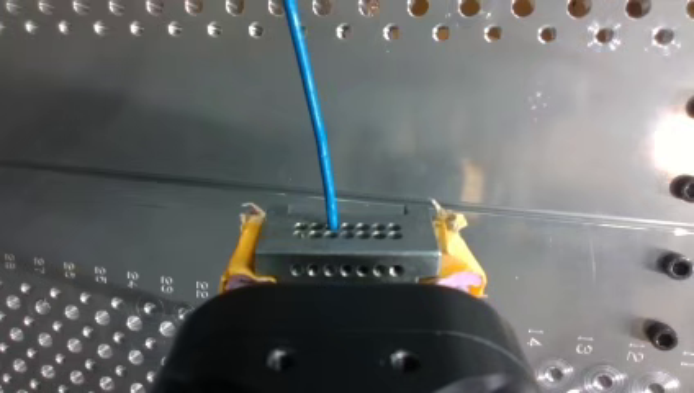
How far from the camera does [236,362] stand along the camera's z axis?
72 millimetres

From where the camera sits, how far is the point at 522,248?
0.21 metres

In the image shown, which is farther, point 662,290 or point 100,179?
point 100,179

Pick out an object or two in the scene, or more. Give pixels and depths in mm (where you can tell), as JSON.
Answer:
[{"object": "grey rectangular connector", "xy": [347, 246], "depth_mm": 114}, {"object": "thin blue cable", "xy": [316, 105]}]

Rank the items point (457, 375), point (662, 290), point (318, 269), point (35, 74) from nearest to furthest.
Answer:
point (457, 375)
point (318, 269)
point (662, 290)
point (35, 74)

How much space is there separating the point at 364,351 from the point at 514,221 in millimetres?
149

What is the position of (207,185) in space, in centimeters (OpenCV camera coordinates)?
(-6.9, -1.2, 23.8)

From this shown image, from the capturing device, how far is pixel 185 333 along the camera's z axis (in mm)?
81

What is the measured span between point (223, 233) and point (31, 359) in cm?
15.0

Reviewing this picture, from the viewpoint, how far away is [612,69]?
0.614ft

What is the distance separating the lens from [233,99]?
227 mm

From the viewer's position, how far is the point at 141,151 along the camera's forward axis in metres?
0.24

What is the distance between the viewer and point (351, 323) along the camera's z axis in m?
0.08

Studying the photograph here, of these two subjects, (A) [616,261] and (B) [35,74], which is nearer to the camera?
(A) [616,261]

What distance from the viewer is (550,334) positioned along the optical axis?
0.21 metres

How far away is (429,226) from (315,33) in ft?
0.41

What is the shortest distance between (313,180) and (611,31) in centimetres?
13.2

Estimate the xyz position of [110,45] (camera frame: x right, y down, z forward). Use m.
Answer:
(-0.115, -0.079, 0.238)
